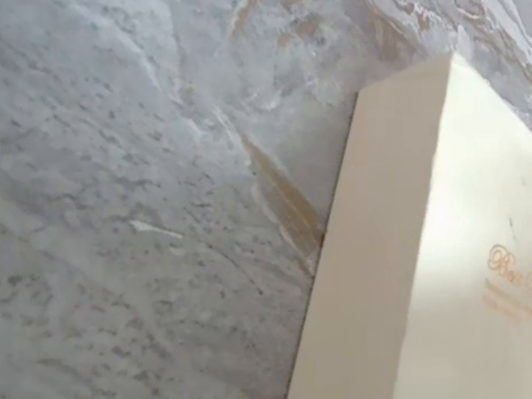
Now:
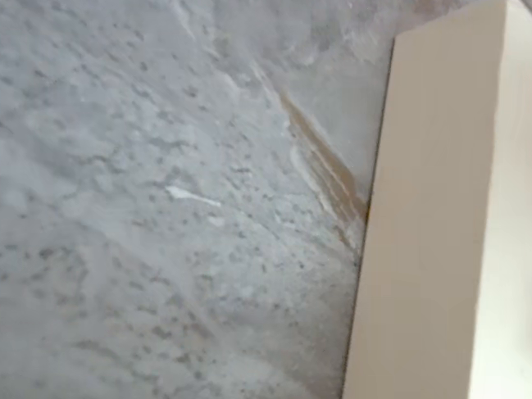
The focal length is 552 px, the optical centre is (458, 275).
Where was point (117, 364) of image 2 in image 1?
[77, 380]
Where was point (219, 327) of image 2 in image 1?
[176, 347]
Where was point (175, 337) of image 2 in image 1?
[133, 357]
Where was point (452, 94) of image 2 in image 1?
[403, 134]
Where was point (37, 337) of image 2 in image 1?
[3, 354]
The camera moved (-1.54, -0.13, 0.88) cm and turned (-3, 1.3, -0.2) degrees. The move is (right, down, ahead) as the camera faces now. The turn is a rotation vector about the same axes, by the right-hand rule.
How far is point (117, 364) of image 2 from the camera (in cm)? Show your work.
Match in image 1: (77, 380)
Lens distortion: small, but non-square pixels can throw off triangulation
Estimated depth ≈ 8.9 cm
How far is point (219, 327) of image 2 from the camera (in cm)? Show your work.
Match in image 1: (176, 347)
Lens distortion: small
With the camera's turn undone = (176, 347) rotated by (3, -1.3, 0.2) degrees = (161, 317)
Shift in x = 161 − 219 = -58 px
Pixels from centre = 161 − 458 = -297 px
Depth = (focal length × move right − pixels from centre × move ahead) / shift = (552 × (-1.54) − (-297) × 0.88) / (-58) = (-850.08 − (-261.36)) / (-58) = -588.72 / (-58) = 10.2 cm
